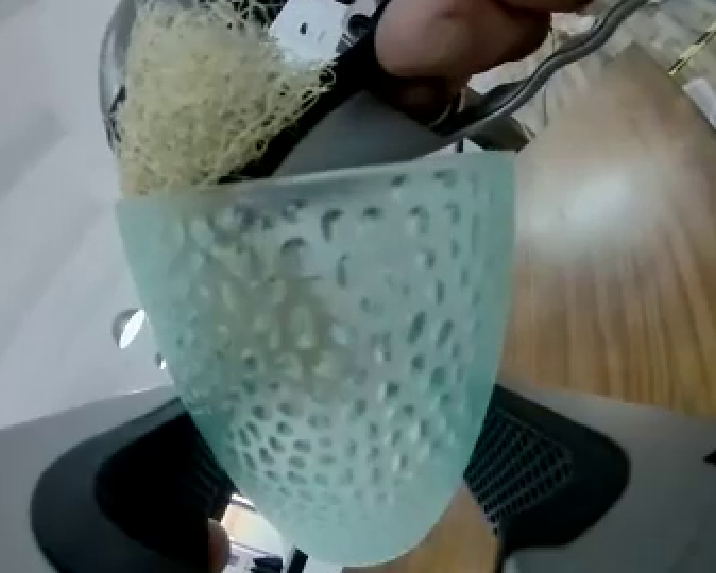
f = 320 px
Q: Distance of the pale green dimpled cup seen at (330, 325) from the lens, in centimeters?
A: About 5.0cm
Q: Using depth, how far is the spot at (49, 228) from the pale green dimpled cup seen at (330, 325), in centimeters?
A: About 391.5cm
Q: Compute the depth difference, the spot at (525, 200) minus the spot at (262, 351). In centimeters, please.
A: About 45.2cm
Q: I need to know which of the spot at (266, 285) and the spot at (49, 228) is farther from the camera.
A: The spot at (49, 228)
